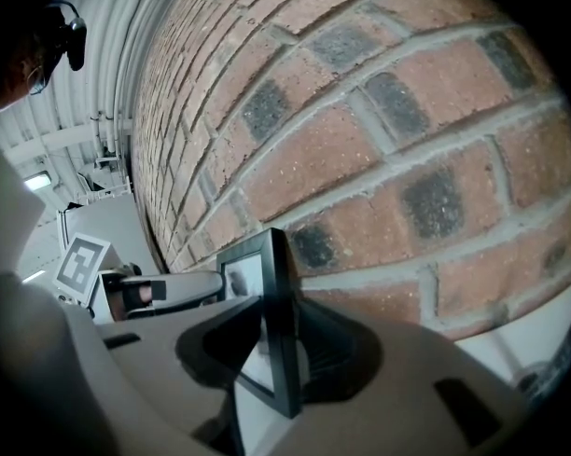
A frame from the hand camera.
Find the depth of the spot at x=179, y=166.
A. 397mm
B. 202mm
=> B.
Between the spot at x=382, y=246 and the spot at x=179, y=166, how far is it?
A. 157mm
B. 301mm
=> B.
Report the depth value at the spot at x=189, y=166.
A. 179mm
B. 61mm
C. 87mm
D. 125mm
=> A.
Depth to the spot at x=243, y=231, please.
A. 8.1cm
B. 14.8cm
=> B.
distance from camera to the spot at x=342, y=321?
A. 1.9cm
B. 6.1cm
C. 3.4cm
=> B.
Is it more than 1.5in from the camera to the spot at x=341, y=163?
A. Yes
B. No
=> A.
